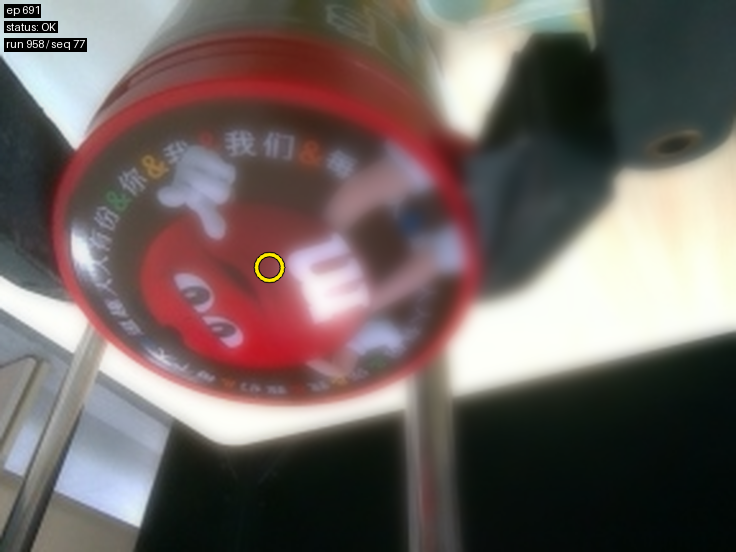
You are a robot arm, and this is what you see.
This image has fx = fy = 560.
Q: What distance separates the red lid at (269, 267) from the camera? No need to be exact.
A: 8 centimeters
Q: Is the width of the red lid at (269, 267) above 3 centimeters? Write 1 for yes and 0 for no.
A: 1
